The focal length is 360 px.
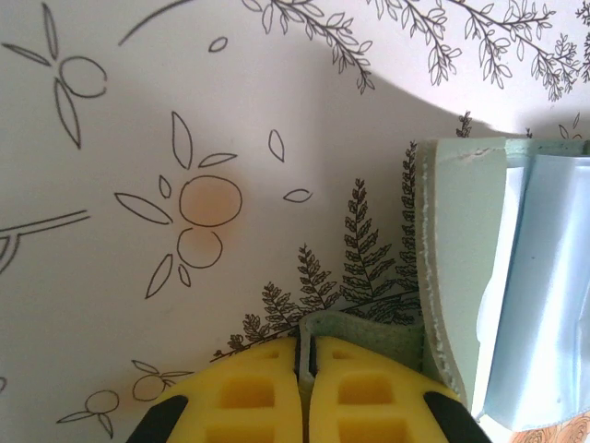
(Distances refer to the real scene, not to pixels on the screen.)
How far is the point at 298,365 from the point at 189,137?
55 millimetres

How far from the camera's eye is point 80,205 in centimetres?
6.4

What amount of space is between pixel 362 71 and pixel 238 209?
0.137 feet

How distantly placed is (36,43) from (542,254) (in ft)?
0.428

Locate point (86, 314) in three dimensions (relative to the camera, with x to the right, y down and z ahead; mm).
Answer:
(-41, 18, 69)

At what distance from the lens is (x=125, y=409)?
0.253ft

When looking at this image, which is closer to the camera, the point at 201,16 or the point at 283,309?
the point at 201,16

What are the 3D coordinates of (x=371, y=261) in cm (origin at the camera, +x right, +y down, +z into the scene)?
(1.9, 1.1, 9.6)

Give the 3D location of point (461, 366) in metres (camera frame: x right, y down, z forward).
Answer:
(0.042, 0.037, 0.091)

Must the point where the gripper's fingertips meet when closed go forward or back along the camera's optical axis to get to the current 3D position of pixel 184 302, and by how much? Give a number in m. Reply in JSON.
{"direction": "back", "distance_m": 0.017}

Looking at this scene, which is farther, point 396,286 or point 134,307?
point 396,286

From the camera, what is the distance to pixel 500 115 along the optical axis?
103 mm

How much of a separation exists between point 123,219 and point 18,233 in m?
0.016

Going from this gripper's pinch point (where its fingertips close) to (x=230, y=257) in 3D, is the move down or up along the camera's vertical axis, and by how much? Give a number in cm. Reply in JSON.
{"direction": "up", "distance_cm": 2.7}

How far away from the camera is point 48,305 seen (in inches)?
2.58

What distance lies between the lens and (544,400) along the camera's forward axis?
123 mm

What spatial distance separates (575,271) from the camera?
10.9 cm

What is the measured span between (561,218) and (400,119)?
0.058 meters

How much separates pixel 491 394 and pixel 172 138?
0.434 feet

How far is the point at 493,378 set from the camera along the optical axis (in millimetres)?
123

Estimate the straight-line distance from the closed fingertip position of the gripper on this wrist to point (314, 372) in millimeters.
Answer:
15

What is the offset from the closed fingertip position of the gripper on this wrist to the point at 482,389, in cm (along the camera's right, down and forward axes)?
(6.3, 2.4, 3.1)

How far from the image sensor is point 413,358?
0.097 meters

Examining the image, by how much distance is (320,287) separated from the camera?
9.1cm

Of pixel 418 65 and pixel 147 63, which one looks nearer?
pixel 147 63
